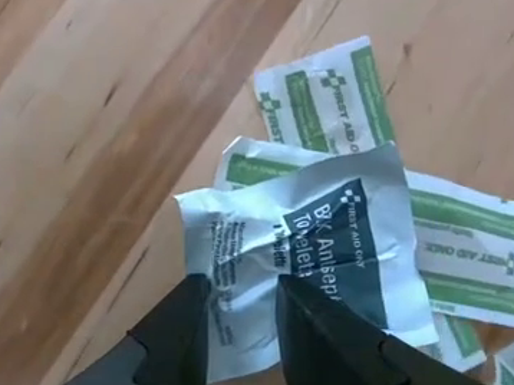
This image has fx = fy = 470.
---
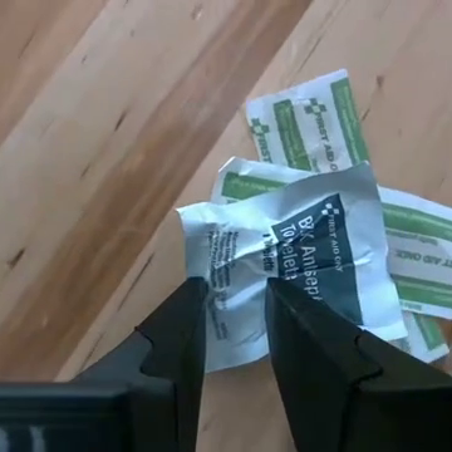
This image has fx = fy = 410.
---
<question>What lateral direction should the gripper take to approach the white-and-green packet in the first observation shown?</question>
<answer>right</answer>
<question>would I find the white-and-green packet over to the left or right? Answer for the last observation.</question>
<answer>right</answer>
